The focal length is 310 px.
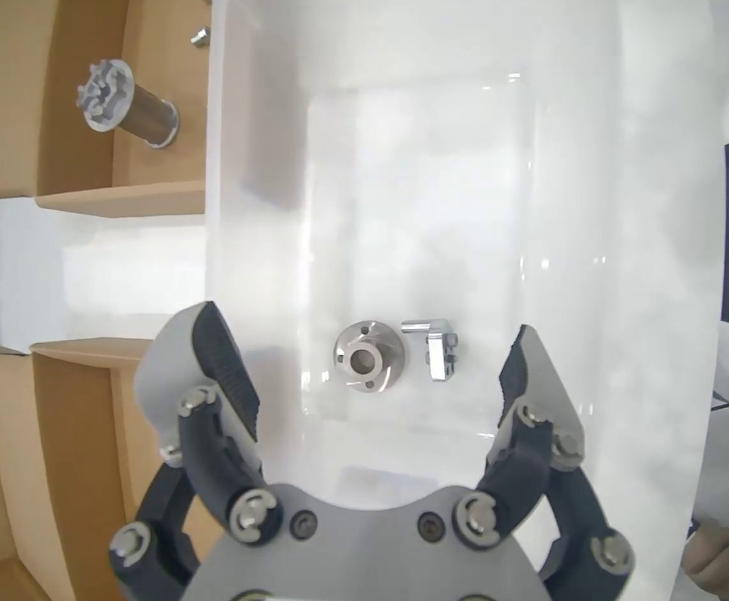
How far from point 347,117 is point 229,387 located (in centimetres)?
21.9

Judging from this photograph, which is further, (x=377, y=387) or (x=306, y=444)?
(x=306, y=444)

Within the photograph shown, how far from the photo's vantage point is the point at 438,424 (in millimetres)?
225

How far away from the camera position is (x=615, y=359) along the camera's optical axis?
0.200 meters

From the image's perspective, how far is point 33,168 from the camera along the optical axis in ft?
0.734

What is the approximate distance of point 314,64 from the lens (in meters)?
0.236

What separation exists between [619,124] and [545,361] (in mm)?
196

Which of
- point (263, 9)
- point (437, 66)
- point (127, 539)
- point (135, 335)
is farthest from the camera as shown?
point (135, 335)

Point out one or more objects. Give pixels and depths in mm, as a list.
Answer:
- flange (369, 357): 218 mm
- white tray (224, 165): 172 mm

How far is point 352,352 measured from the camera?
0.704ft

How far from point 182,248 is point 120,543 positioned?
9.83 inches

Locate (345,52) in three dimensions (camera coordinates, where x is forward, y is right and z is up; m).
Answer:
(0.232, -0.014, 0.189)

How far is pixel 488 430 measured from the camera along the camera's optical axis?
0.715 feet

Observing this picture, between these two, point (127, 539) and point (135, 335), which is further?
point (135, 335)

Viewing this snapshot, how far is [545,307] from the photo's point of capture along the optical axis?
0.688 feet

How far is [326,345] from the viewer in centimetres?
24.1

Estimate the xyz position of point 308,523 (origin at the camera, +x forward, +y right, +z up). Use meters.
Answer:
(0.060, -0.012, -0.046)

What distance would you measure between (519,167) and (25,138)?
1.273 ft
